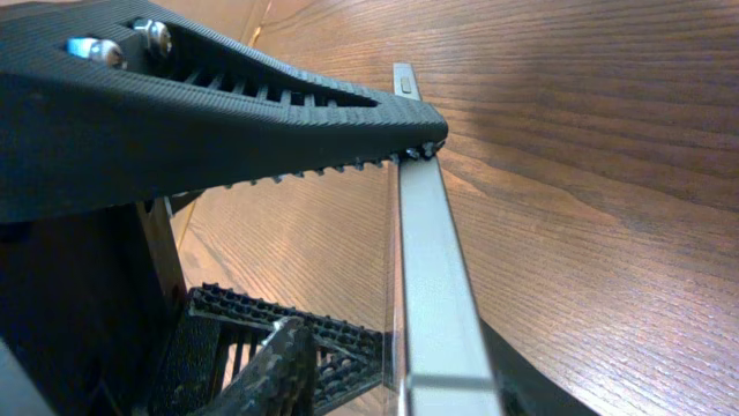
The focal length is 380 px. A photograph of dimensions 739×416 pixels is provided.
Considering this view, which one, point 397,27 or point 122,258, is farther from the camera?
point 397,27

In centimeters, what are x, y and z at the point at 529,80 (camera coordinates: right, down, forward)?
(11.3, -8.7, 25.8)

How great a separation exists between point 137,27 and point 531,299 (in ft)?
0.726

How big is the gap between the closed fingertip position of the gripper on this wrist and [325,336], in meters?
0.039

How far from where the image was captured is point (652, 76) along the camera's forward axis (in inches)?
7.98

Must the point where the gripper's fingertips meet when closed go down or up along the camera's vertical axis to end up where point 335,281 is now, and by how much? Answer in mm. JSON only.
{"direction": "down", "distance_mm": 35}

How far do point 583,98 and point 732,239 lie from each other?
10.6 cm

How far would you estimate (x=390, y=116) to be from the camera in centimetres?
6.8

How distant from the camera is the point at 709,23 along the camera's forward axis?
0.191 m

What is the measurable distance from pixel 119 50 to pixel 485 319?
230 mm

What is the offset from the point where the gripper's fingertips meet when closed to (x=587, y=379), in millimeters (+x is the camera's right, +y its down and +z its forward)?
(112, 53, 93)

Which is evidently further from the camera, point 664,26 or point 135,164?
point 664,26

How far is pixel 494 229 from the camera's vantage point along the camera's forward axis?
246 mm

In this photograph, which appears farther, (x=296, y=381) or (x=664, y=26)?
(x=664, y=26)

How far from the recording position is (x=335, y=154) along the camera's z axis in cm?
6.0

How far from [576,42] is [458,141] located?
0.098 m

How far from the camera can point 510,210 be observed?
0.242 meters

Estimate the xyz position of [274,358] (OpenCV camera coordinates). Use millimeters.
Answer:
(-18, 31, 75)

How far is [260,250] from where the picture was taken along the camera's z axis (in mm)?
469

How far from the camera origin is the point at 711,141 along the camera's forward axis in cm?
17.7

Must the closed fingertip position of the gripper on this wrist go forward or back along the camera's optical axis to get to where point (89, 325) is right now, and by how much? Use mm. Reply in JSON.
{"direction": "back", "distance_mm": 19}

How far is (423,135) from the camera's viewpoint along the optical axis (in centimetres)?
6.8

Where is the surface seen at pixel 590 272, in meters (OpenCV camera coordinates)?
(0.120, 0.035, 0.200)

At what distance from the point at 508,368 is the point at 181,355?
0.102m

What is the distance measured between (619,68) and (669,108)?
3.8 cm

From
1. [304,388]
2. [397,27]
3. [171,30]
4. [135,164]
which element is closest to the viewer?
[135,164]

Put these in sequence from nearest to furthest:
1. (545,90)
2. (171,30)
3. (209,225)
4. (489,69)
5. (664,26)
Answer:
(171,30)
(664,26)
(545,90)
(489,69)
(209,225)
